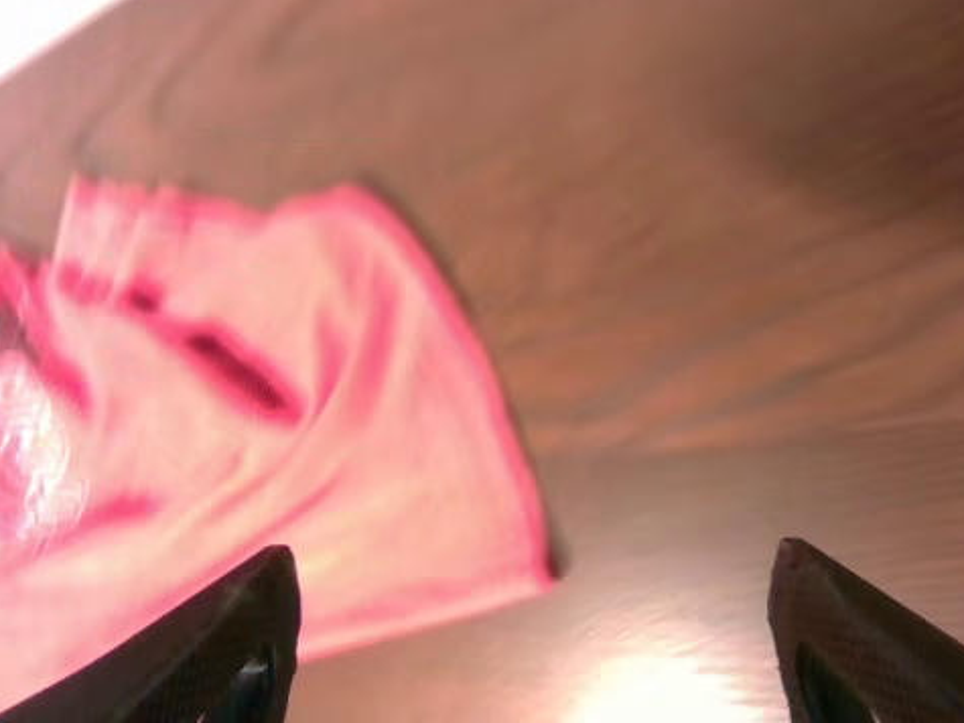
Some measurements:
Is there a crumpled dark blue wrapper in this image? No
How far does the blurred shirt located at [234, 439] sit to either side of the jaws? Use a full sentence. With respect to the gripper tips, the lateral displacement of the blurred shirt located at [234, 439] is 16.1 centimeters left.
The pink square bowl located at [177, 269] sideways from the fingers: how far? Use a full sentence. I can't find the pink square bowl in this picture.
